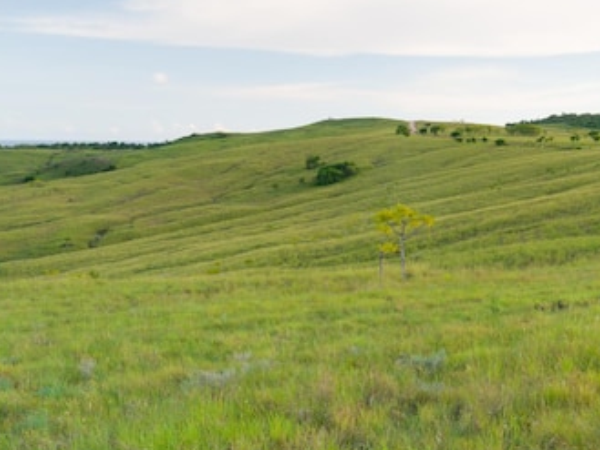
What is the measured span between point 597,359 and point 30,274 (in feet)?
208

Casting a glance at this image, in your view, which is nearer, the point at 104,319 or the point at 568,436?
the point at 568,436

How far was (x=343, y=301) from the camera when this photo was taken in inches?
681

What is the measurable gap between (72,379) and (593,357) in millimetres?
7552

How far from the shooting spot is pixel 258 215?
77.9 meters

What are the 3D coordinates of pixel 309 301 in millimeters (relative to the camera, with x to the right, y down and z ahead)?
(334, 2190, 17848)

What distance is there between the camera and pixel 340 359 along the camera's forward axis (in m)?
9.07

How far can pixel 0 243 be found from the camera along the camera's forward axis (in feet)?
285

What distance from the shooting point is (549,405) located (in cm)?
571

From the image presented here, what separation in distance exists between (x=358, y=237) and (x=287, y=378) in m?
34.8

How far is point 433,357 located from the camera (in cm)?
828

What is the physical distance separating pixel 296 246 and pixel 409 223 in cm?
2039

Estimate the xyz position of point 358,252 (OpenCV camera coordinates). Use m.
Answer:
(3.85, 1.76, 39.22)

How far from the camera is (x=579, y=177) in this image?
5564 cm

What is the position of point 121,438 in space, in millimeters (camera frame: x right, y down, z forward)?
(-1556, 1907, 5977)

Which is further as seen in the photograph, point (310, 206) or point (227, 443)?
point (310, 206)

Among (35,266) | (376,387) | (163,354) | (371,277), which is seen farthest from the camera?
(35,266)

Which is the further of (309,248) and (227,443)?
(309,248)

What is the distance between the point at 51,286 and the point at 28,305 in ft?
17.9

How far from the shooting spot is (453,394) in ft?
21.0

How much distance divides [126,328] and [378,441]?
1112 cm

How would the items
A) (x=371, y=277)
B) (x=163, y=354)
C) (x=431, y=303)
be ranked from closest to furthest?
(x=163, y=354), (x=431, y=303), (x=371, y=277)

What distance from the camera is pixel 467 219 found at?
42.6 metres
